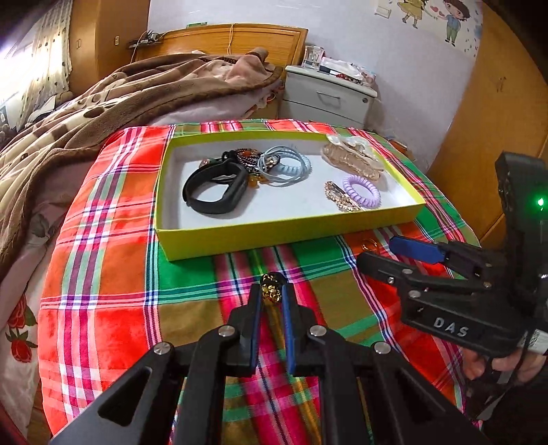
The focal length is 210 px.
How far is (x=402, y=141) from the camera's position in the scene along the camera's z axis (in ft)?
3.54

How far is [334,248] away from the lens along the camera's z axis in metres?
0.18

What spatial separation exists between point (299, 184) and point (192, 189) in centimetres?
11.4

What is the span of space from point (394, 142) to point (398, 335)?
1.22 metres

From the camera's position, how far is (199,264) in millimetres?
150

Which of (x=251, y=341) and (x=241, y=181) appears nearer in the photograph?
(x=251, y=341)

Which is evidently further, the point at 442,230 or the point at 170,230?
the point at 442,230

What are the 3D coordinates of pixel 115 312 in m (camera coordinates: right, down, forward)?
(-0.108, 0.054, 0.110)

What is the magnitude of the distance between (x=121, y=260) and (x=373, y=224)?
0.23m

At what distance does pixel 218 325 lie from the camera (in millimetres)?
122

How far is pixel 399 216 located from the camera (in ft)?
0.65

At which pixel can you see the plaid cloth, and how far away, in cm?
[112, 281], 12.4 cm

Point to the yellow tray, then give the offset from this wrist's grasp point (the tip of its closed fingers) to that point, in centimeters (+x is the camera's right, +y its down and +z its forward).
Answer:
(274, 236), offset (0.3, -3.4, 2.6)

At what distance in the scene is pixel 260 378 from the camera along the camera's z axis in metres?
0.11

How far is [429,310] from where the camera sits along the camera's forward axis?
0.268 feet

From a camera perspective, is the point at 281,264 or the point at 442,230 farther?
the point at 442,230

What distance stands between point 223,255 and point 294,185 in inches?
4.47

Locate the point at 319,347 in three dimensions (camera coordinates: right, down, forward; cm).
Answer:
(1.8, 4.3, 7.0)

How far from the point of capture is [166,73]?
2.225 feet
